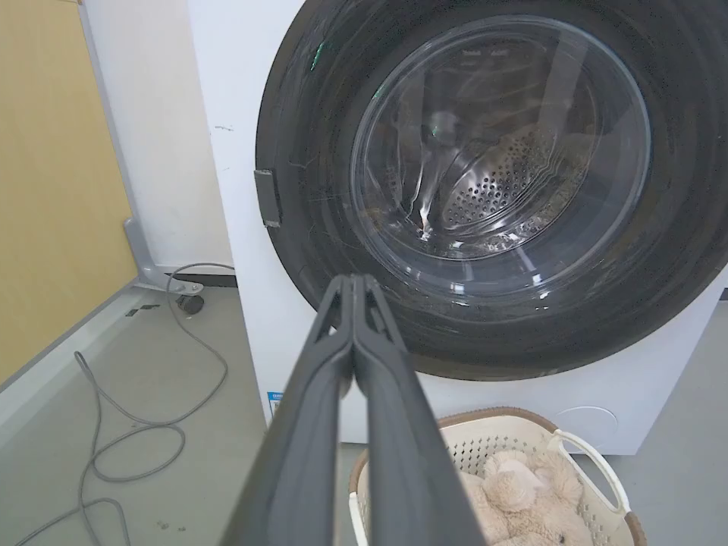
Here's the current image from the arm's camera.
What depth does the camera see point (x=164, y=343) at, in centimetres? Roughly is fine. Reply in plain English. Point (x=164, y=343) has a depth from the camera of 94 centimetres.
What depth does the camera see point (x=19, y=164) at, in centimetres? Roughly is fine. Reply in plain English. Point (x=19, y=164) has a depth from the camera of 70 centimetres.
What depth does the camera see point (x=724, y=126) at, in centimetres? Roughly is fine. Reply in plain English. Point (x=724, y=126) has a depth from the camera of 32 centimetres.
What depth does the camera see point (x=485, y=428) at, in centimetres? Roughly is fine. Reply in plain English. Point (x=485, y=428) has a depth from the camera of 54 centimetres.
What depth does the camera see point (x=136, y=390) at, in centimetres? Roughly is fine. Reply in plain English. Point (x=136, y=390) has a depth from the camera of 80 centimetres.
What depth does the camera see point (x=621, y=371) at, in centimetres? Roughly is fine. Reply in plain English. Point (x=621, y=371) has a depth from the camera of 51 centimetres.
